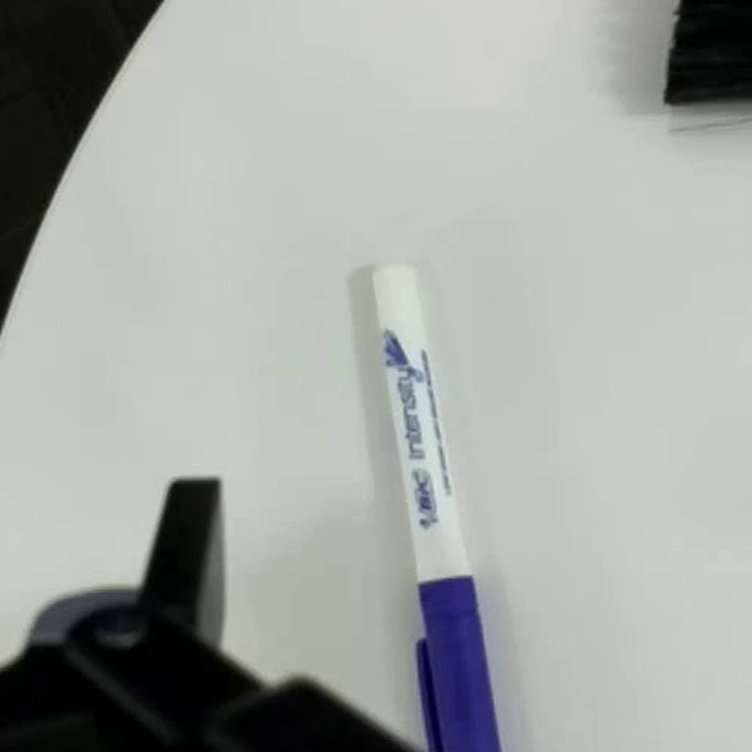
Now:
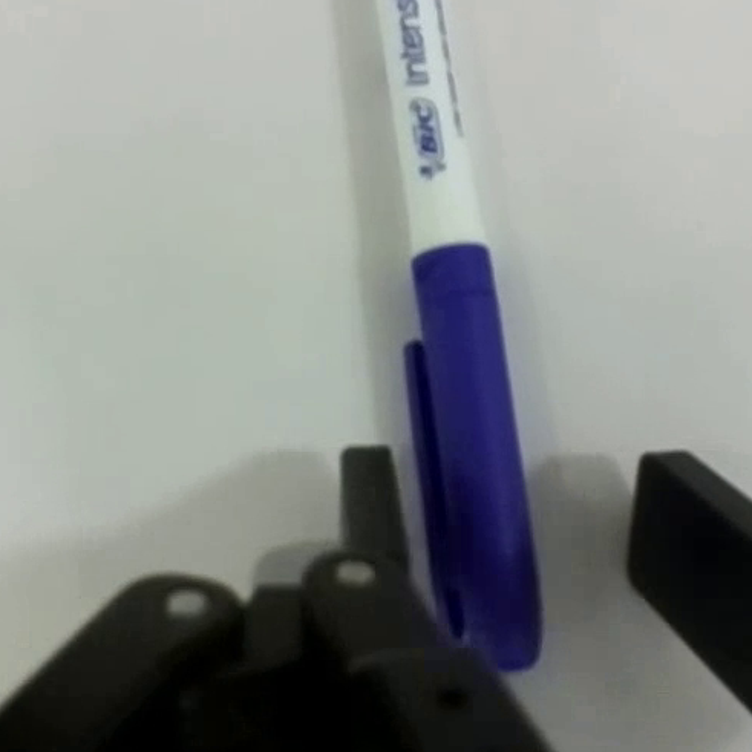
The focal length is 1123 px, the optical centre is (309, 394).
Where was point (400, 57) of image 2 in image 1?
[404, 437]
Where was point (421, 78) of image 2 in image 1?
[419, 454]
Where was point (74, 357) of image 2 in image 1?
hidden
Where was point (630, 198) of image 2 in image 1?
[578, 529]
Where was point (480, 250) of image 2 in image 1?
[467, 581]
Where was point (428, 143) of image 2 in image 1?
[424, 502]
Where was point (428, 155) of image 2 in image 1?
[425, 511]
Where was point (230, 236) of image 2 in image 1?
[293, 555]
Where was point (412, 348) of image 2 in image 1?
[420, 645]
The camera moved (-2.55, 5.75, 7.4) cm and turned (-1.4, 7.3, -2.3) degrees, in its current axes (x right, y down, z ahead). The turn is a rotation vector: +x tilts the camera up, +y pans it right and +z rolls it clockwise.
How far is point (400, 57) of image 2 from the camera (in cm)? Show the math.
Match in image 1: (404, 437)
Lens distortion: small
Without the rotation = (404, 437) rotated by (1.4, -7.3, 2.3) degrees = (259, 410)
Disparity in y = 410 - 57 = 353 px
Pixels from centre = 410 - 394 = 16 px
Depth = (focal length · move down - pixels from centre · move ahead) / disparity = (1123 · 5.75 - 16 · 7.4) / 353 = (6457.25 - 118.4) / 353 = 6338.85 / 353 = 18.0 cm
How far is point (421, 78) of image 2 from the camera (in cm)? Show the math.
Match in image 1: (419, 454)
Lens distortion: small
Without the rotation = (419, 454) rotated by (1.4, -7.3, 2.3) degrees = (274, 428)
Disparity in y = 428 - 78 = 350 px
Pixels from centre = 428 - 394 = 34 px
Depth = (focal length · move down - pixels from centre · move ahead) / disparity = (1123 · 5.75 - 34 · 7.4) / 350 = (6457.25 - 251.6) / 350 = 6205.65 / 350 = 17.7 cm
